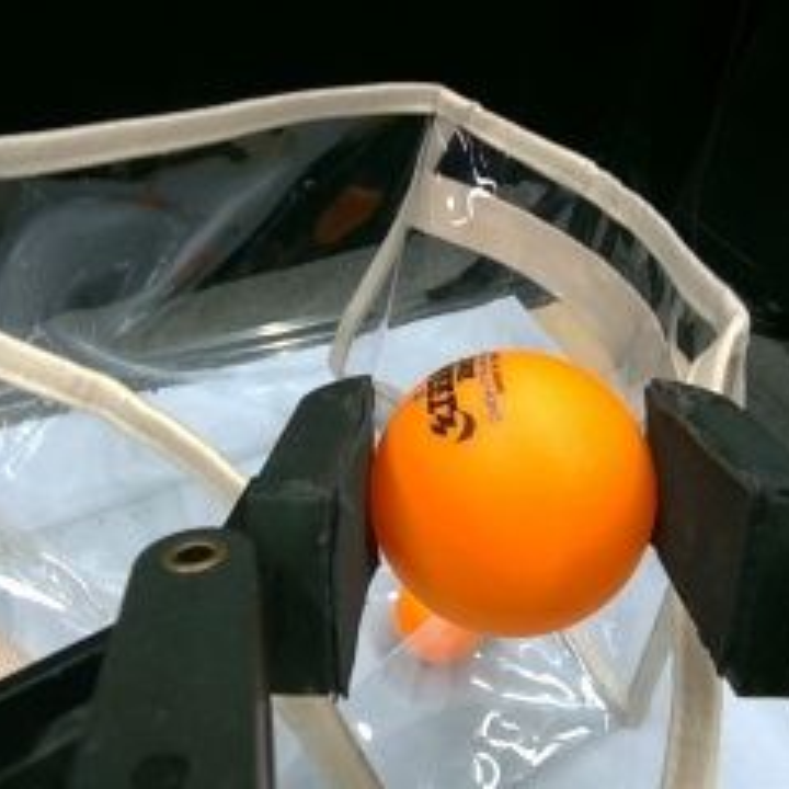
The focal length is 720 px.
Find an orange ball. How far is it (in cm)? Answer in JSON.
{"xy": [435, 639], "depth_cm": 31.5}
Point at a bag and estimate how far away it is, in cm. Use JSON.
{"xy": [64, 304], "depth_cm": 24.8}
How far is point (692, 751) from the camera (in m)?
0.143
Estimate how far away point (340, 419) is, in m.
0.091
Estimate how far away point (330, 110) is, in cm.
26.6
